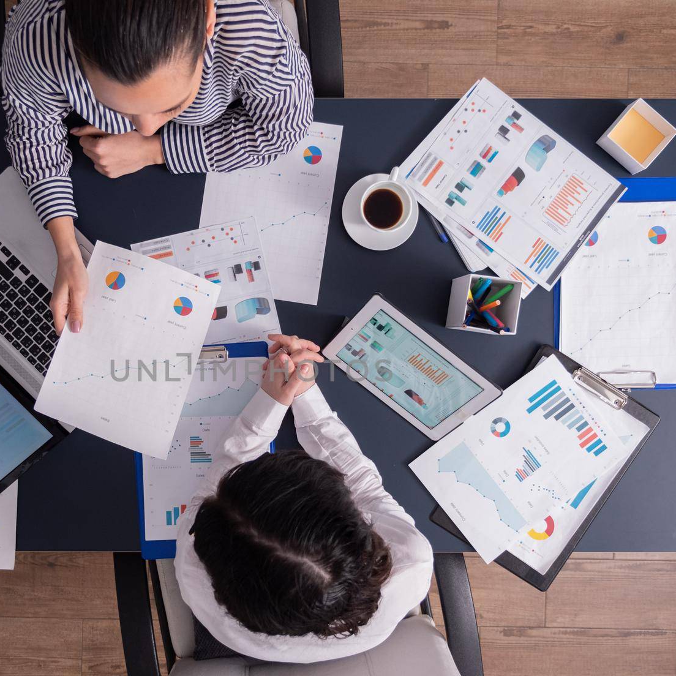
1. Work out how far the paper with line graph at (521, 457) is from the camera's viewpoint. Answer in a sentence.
Its depth is about 1129 mm.
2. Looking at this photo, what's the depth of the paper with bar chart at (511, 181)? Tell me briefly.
About 1135 mm.
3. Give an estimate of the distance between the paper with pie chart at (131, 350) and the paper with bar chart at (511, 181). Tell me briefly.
Straight line: 654 mm.
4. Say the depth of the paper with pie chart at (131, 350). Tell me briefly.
Estimated at 1094 mm.
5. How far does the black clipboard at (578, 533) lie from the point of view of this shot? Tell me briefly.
Approximately 1130 mm.
